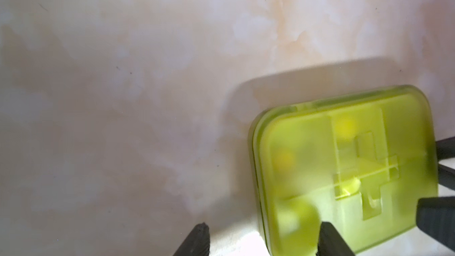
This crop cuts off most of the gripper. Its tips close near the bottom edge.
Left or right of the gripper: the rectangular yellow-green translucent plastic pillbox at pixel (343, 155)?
Hmm, right.
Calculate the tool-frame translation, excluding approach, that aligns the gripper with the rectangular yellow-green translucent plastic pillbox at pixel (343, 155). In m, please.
Move the gripper 0.040 meters right and 0.023 meters up.
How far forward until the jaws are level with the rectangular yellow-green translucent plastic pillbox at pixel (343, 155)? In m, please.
0.025 meters or so.
